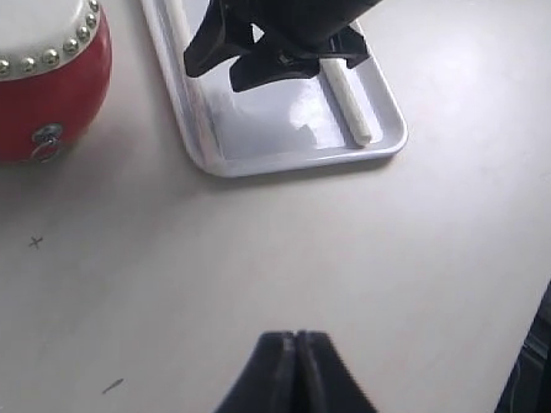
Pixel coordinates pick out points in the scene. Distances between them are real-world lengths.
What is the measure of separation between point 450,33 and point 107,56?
36.3cm

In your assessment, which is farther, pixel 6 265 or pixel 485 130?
pixel 485 130

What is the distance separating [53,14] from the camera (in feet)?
1.17

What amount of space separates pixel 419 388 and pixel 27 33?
0.33m

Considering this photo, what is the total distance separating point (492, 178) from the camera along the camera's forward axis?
0.53 metres

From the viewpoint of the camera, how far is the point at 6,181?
1.352 feet

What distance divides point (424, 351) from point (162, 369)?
7.26 inches

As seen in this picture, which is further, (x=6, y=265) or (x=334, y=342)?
(x=334, y=342)

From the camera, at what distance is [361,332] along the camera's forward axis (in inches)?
16.76

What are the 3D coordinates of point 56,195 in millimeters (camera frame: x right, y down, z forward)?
(-148, -7, 417)

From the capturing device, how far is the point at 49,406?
13.90 inches

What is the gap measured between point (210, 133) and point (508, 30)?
0.36 m

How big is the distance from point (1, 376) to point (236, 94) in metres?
0.27

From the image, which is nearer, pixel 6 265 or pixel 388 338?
pixel 6 265

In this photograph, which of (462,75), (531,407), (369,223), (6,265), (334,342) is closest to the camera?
(6,265)

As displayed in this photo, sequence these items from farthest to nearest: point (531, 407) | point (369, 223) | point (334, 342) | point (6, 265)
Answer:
point (531, 407), point (369, 223), point (334, 342), point (6, 265)

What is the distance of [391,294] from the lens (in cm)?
44.7

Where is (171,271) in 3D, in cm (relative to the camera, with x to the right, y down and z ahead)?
(-7.0, 4.4, 41.1)

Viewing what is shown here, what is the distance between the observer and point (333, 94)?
52.9cm

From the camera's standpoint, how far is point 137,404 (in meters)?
0.36

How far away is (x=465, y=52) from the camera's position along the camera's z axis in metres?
0.60

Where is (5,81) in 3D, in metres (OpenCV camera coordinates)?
(-0.147, -0.068, 0.340)

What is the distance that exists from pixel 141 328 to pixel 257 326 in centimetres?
7.5
